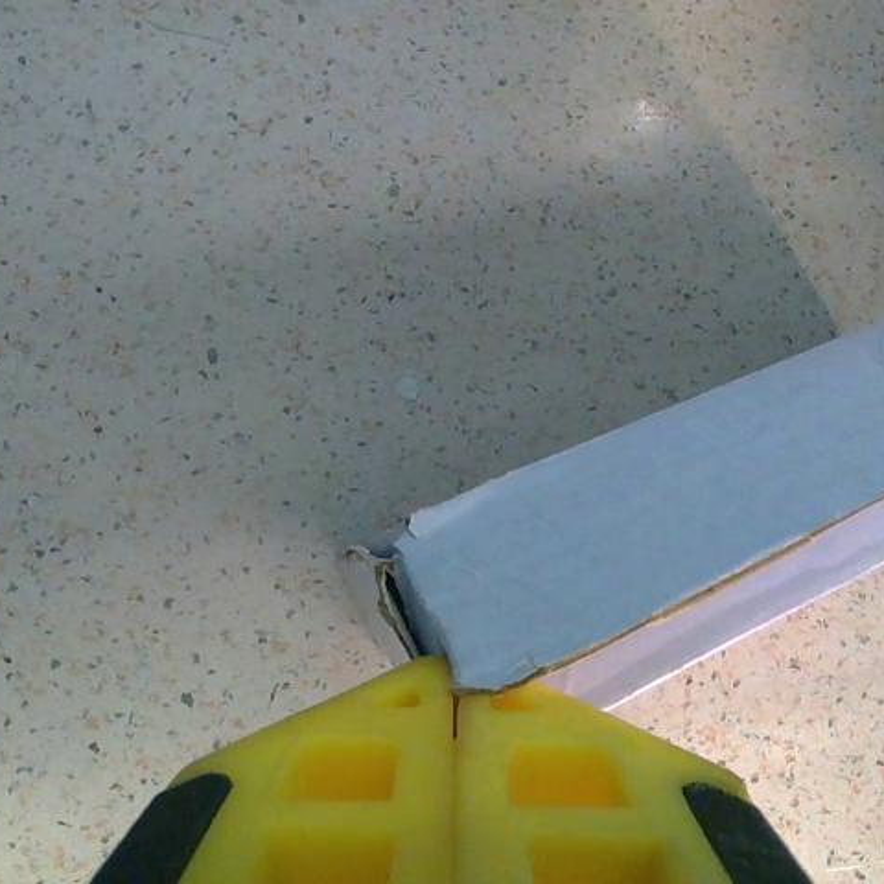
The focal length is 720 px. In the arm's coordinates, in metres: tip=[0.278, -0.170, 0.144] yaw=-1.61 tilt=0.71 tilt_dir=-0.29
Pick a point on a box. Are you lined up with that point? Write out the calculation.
Box: pixel (616, 560)
Spot straight below the gripper: (367, 640)
Gap right in the image: about 0.019 m
Gap up in the image: about 0.018 m
Image right, in the arm's axes = (cos(yaw), sin(yaw)) = (cos(-1.61), sin(-1.61)) = (-0.039, -0.999)
Image up, in the arm's axes = (-sin(yaw), cos(yaw)) = (0.999, -0.039)
Move = gap right * image right + gap up * image up = 0.019 * (-0.039, -0.999) + 0.018 * (0.999, -0.039) = (0.017, -0.020) m
Goal = tip + move = (0.278, -0.170) + (0.017, -0.020) = (0.295, -0.190) m
Distance to move = sqrt(0.017^2 + (-0.020)^2) = 0.026 m
Lined up (within 0.02 m)? 0.026 >= 0.02, so no
